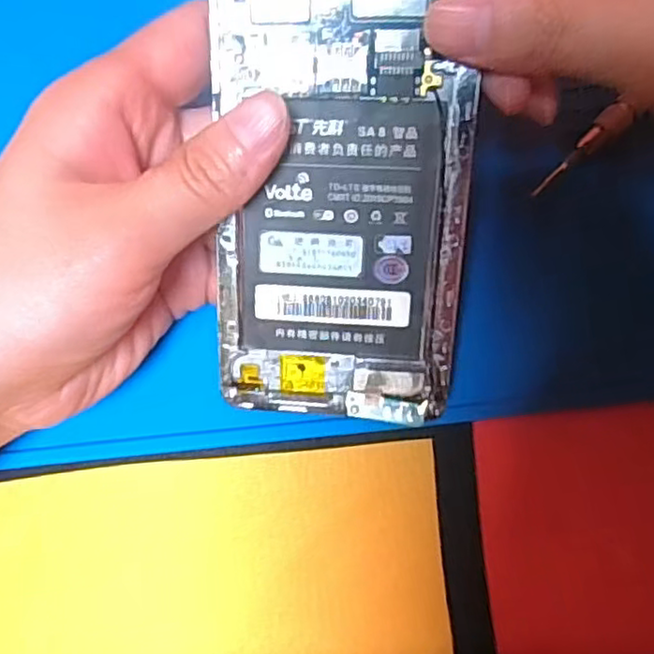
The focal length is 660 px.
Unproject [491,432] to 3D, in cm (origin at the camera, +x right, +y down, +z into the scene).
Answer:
(5.8, 3.7, 23.6)

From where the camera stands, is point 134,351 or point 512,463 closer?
point 134,351

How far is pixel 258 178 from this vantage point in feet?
0.567

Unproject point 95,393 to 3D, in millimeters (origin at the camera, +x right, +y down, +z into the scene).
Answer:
(-70, 20, 196)

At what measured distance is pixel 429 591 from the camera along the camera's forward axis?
0.231 meters

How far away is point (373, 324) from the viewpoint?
199mm

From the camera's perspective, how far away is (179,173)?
0.165 meters

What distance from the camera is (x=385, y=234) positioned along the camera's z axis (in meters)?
0.190

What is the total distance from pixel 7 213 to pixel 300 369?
0.093m

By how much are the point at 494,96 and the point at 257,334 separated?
0.094m

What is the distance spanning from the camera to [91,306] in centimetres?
15.8

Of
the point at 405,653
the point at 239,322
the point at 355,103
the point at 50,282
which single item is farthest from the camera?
the point at 405,653

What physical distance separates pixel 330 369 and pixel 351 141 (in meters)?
0.067

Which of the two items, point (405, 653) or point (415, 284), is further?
point (405, 653)

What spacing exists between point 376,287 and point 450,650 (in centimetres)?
13.2

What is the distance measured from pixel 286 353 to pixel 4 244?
0.280 ft

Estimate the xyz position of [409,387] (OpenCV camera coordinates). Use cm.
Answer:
(2.5, 1.8, 20.3)

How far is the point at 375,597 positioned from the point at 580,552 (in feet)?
0.247

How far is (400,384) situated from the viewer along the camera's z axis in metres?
0.203

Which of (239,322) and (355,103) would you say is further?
(239,322)

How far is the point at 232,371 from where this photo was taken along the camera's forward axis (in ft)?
0.674

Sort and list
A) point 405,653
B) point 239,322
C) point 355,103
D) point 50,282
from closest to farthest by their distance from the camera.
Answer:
point 50,282, point 355,103, point 239,322, point 405,653

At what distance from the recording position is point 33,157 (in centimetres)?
15.8
